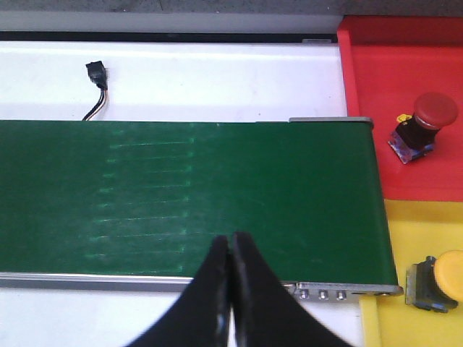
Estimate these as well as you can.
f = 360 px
> teleop check: sideways distance from claw to the yellow button at x=449, y=264?
Right: 16.1 cm.
> how far ahead along the gripper direction is the red plastic tray at x=398, y=58
38.2 cm.
> Is the red plastic tray at x=398, y=58 left or right of the gripper, and by how much?
Right: 21.1 cm.
> So is the yellow tray at x=427, y=228 left of the fingers, or right of them?
Right.
> Figure out whether the red button at x=435, y=108 lies left or right of the hand.
Right.
> Along the approach direction, how far must the gripper still advance to reach the yellow tray at x=427, y=228?
21.6 cm.
> remaining TCP advance to the red button at x=435, y=108?
23.3 cm.
